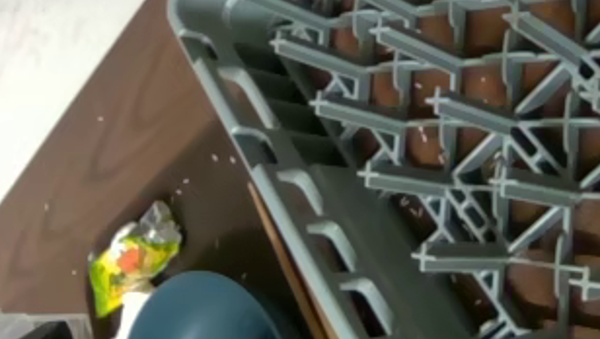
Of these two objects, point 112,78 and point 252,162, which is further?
point 112,78

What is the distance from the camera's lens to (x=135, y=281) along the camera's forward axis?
58.6cm

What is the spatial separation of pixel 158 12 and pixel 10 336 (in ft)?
1.071

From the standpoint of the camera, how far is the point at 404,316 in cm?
33.5

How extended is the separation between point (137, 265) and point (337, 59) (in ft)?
0.889

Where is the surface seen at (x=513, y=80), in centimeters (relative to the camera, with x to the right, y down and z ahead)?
(12.1, -5.0, 34.8)

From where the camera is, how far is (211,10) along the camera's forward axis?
45.7 centimetres

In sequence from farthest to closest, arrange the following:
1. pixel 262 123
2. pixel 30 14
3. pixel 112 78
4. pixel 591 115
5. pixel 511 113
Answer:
pixel 112 78 → pixel 30 14 → pixel 262 123 → pixel 511 113 → pixel 591 115

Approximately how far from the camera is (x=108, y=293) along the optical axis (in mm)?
620

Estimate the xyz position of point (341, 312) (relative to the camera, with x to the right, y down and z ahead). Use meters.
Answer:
(0.021, 0.070, 0.314)

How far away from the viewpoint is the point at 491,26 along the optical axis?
0.365 m

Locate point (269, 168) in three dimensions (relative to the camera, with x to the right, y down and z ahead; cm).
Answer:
(-1.6, -0.1, 36.6)

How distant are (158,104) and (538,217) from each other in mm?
396

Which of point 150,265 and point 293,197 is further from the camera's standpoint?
point 150,265

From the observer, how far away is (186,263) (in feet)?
1.829

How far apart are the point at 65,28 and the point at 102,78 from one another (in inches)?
2.70

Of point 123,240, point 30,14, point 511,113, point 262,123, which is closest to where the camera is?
point 511,113

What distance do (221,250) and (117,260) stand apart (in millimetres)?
94

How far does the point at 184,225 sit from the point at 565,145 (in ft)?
1.137

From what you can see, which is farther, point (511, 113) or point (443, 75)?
point (443, 75)

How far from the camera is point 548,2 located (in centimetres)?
33.9

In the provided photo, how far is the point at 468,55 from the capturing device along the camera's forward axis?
14.80 inches

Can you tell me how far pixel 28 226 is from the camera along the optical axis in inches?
30.73
